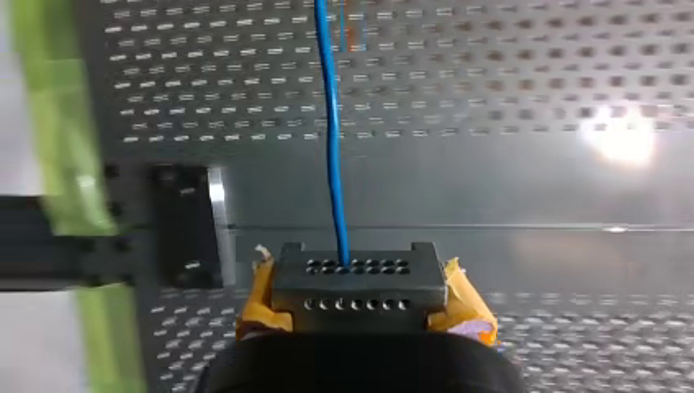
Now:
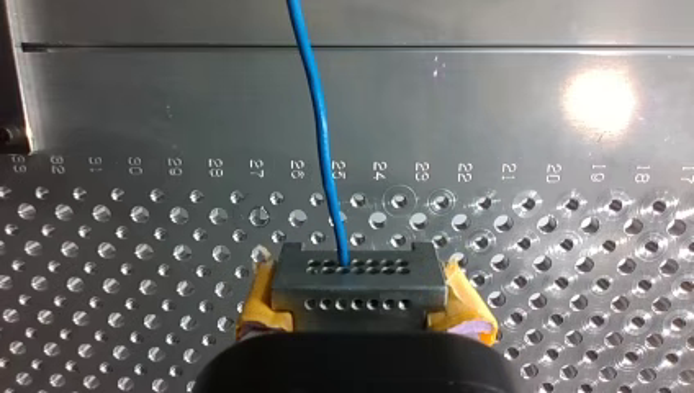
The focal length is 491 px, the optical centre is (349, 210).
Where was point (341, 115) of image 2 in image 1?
hidden
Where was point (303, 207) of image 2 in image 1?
hidden
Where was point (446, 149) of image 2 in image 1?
[481, 283]
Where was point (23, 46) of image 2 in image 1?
[224, 226]
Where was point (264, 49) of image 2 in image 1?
[369, 227]
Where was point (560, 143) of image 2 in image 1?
[553, 279]
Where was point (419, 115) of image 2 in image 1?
[464, 263]
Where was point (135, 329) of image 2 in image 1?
out of view
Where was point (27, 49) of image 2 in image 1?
[226, 228]
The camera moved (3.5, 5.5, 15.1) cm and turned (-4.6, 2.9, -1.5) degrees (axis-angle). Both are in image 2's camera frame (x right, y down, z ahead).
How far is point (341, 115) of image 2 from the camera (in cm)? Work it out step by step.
In image 1: hidden, so can't triangulate
Depth by eye ≈ 22.8 cm
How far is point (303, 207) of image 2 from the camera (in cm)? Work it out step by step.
In image 1: hidden, so can't triangulate
Depth by eye ≈ 24.2 cm
